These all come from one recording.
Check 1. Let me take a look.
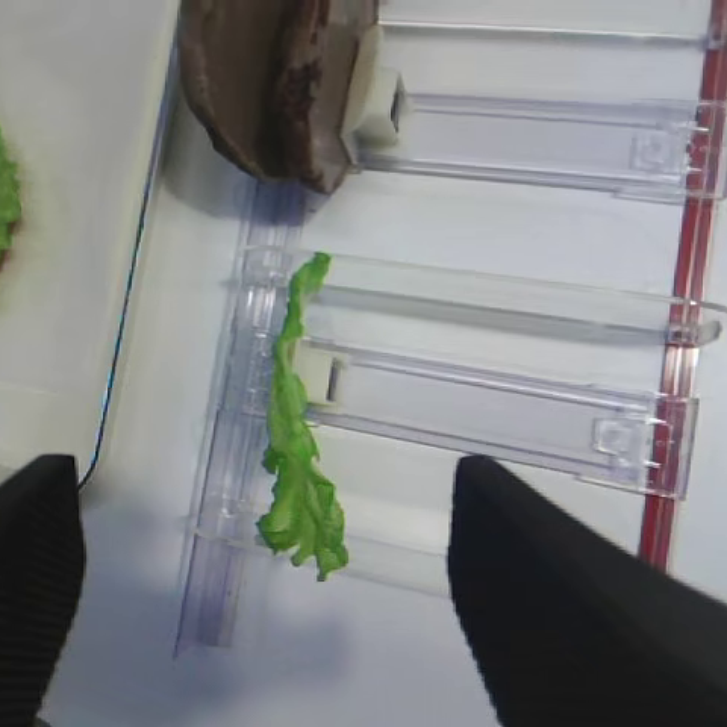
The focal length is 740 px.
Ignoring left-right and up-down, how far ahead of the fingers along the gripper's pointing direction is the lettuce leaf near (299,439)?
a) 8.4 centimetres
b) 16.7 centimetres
a
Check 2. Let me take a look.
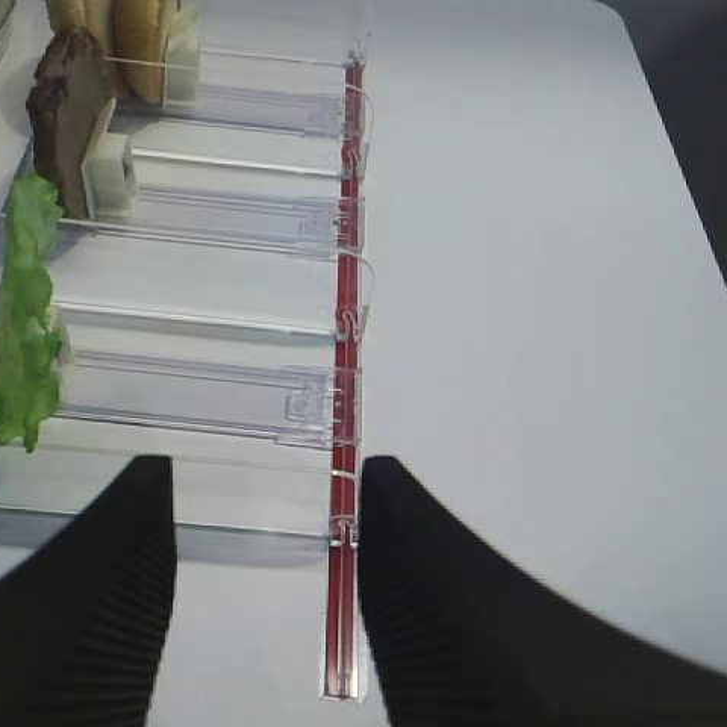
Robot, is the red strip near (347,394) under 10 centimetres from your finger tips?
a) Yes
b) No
b
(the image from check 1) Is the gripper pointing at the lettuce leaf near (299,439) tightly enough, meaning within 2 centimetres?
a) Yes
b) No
b
